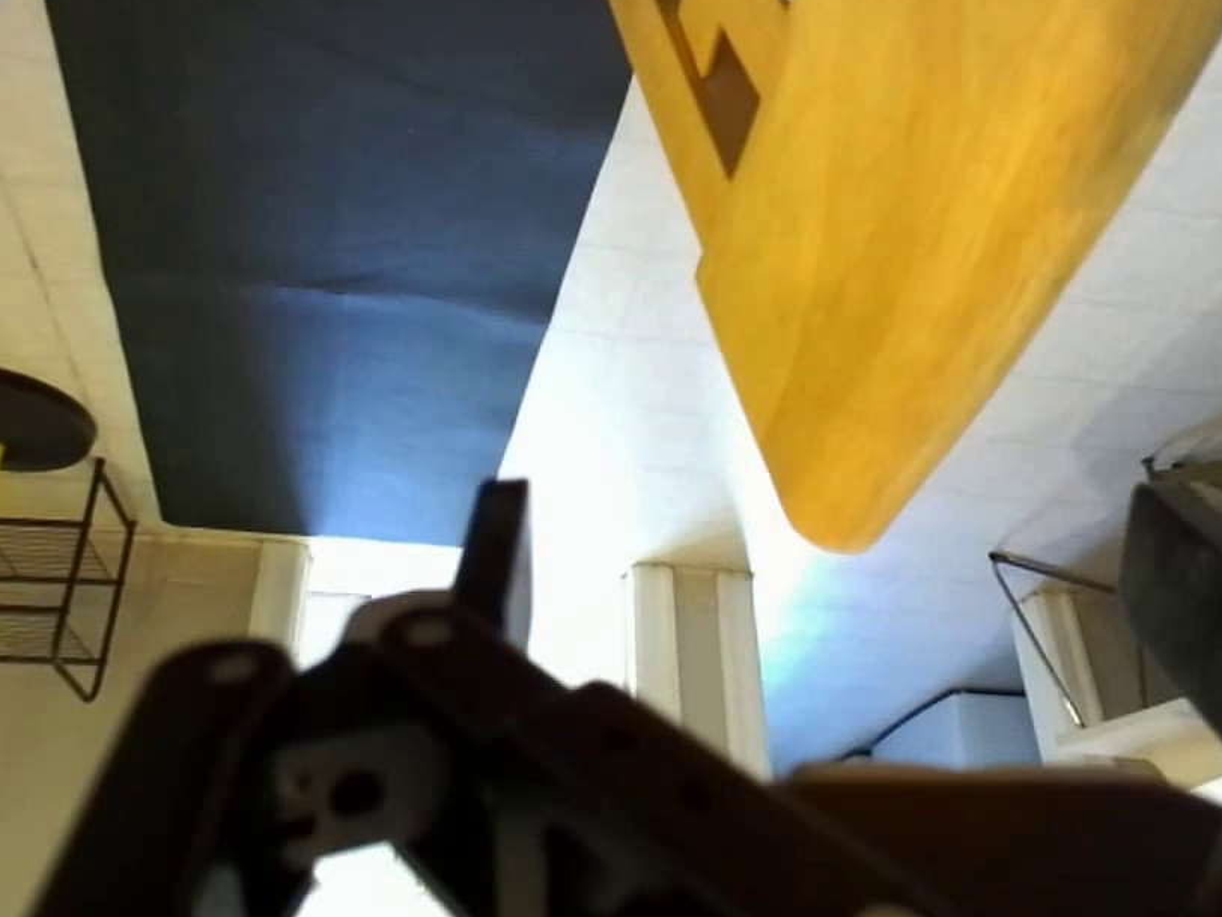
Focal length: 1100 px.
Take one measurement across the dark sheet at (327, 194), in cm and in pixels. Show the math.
Actual size ≈ 71.6 cm
Opposite edges: (92, 194), (587, 194)
Size in pixels = 587 - 92 = 495 px
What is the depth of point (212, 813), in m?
0.088
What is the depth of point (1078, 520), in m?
2.530
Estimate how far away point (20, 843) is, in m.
2.255
